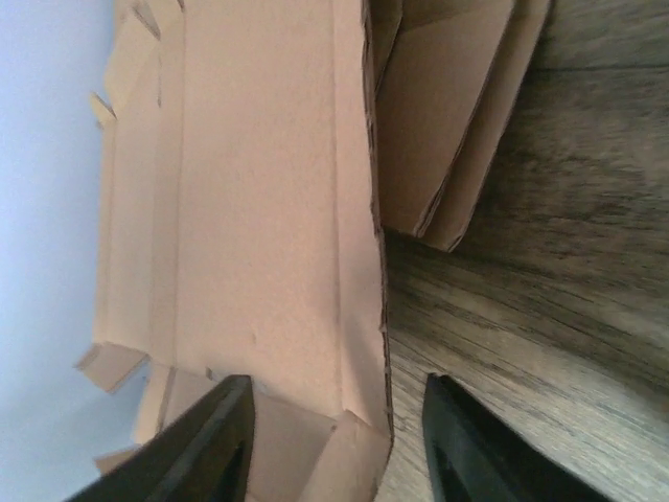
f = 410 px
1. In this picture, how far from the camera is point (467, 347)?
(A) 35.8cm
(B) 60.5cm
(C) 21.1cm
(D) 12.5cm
D
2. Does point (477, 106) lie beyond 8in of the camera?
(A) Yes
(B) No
B
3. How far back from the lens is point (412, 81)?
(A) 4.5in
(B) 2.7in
A
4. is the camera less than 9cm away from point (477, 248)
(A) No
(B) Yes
A
